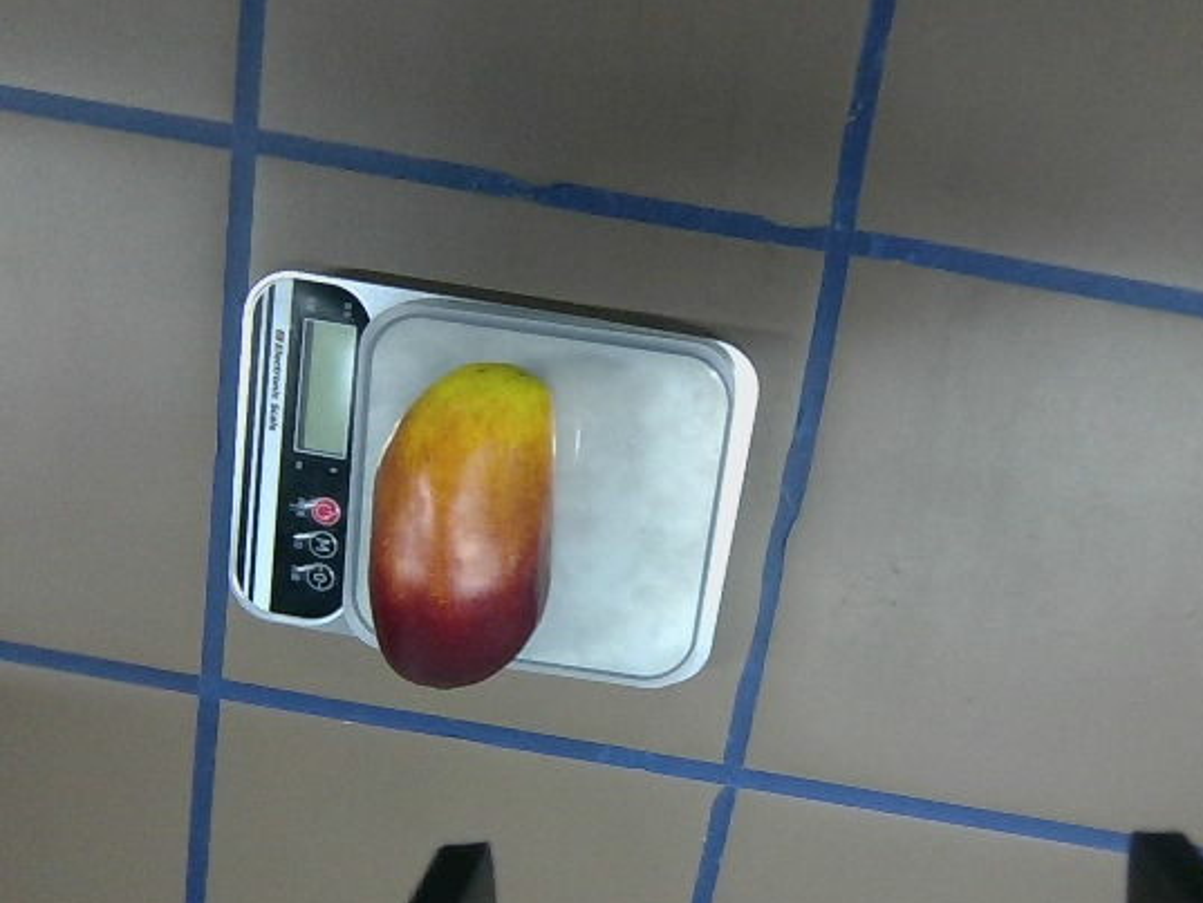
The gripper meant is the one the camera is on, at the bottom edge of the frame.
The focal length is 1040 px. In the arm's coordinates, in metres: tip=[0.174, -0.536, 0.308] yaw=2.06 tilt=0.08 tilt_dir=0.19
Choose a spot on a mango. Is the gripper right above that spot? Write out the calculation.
Mango: pixel (460, 545)
Where the gripper would land: (772, 491)
Error right in the picture ≈ -0.111 m
Error up in the picture ≈ -0.001 m
Picture right, in the arm's axes = (cos(yaw), sin(yaw)) = (cos(2.06), sin(2.06)) = (-0.470, 0.883)
Picture up, in the arm's axes = (-sin(yaw), cos(yaw)) = (-0.883, -0.470)
Move = error right * picture right + error up * picture up = -0.111 * (-0.470, 0.883) + (-0.001) * (-0.883, -0.470) = (0.053, -0.098) m
Target = tip + move = (0.174, -0.536) + (0.053, -0.098) = (0.227, -0.634) m
Length of the move = sqrt(0.053^2 + (-0.098)^2) = 0.111 m
Lined up (within 0.02 m)? 0.111 >= 0.02, so no
